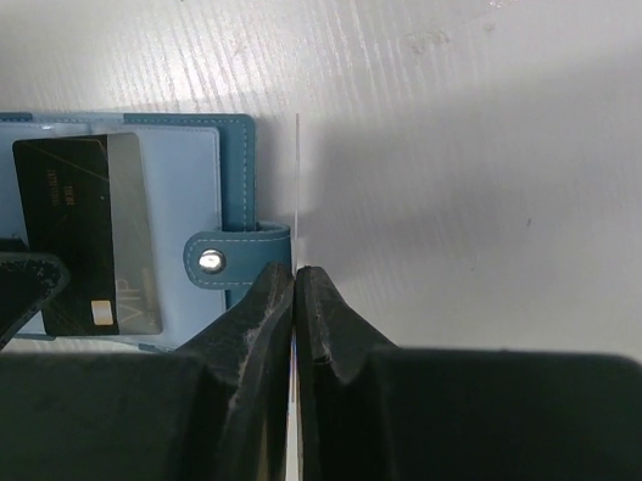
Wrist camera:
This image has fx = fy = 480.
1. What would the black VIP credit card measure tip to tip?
Around 83 mm.
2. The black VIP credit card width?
Around 52 mm.
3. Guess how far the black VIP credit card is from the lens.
Around 193 mm.
